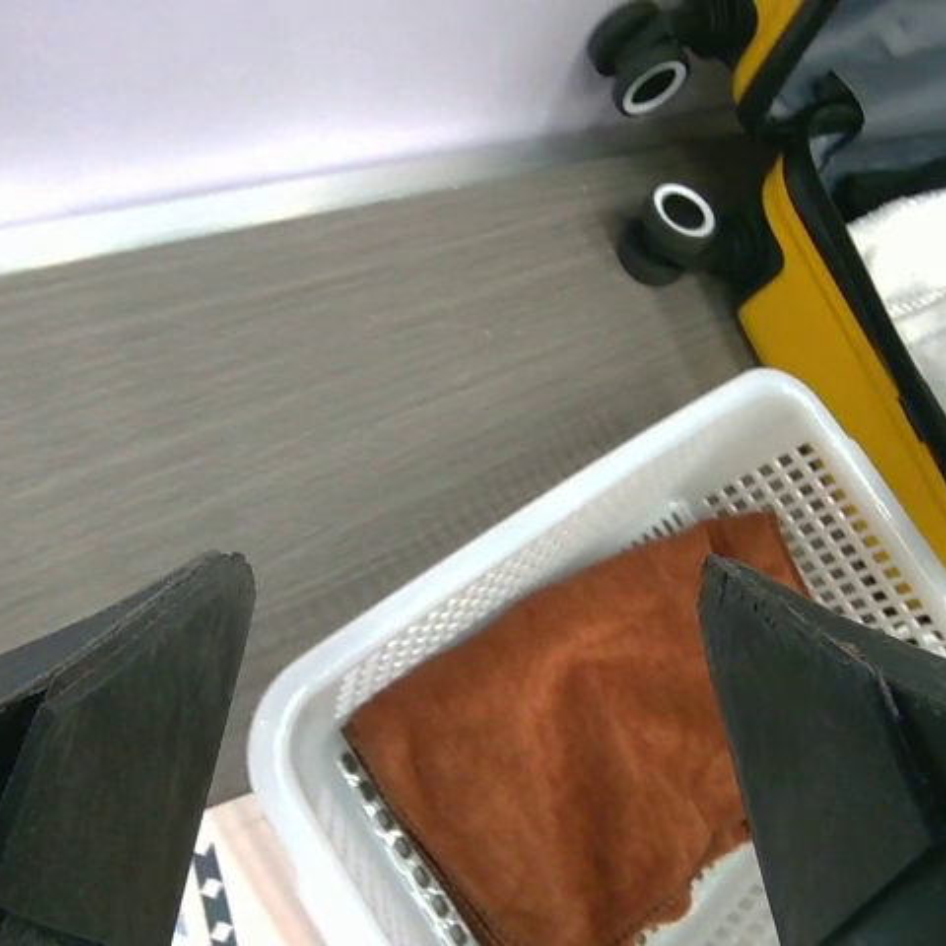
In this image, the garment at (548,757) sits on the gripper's right.
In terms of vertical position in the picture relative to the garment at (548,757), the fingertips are further up.
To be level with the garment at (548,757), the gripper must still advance 0.06 metres.
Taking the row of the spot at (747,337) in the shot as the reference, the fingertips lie below it.
